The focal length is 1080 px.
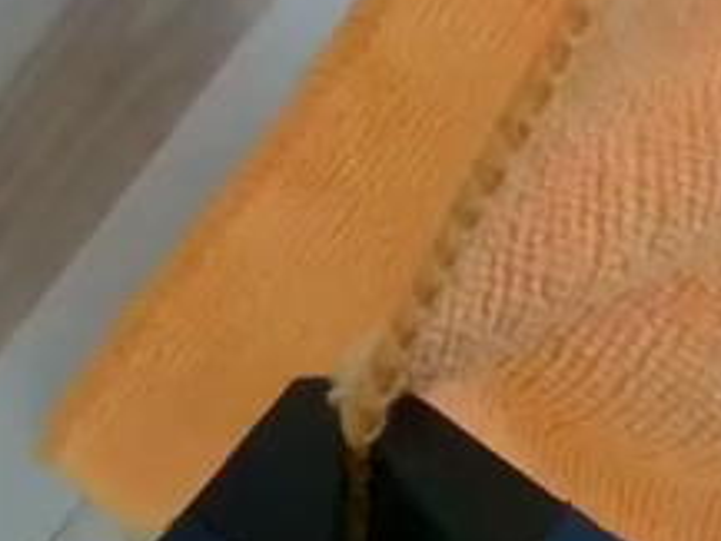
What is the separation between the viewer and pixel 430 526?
7.5 cm

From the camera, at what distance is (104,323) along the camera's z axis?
0.193 meters

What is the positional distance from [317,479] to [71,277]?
123mm

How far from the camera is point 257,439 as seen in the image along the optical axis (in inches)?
3.48

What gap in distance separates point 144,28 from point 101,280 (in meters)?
0.046

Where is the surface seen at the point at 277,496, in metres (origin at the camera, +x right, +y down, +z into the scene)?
(-0.006, 0.016, 0.078)

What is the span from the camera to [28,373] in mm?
197

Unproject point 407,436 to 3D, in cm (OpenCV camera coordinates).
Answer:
(0.4, 1.4, 9.0)

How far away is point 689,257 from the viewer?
0.495ft

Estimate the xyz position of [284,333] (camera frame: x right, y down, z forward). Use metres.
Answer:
(-0.013, 0.011, 0.183)

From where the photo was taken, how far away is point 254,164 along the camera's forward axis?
0.598ft

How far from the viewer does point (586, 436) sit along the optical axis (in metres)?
0.160

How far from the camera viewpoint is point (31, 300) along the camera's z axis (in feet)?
0.637

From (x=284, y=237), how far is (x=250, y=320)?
0.051 ft

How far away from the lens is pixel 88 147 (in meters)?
0.188
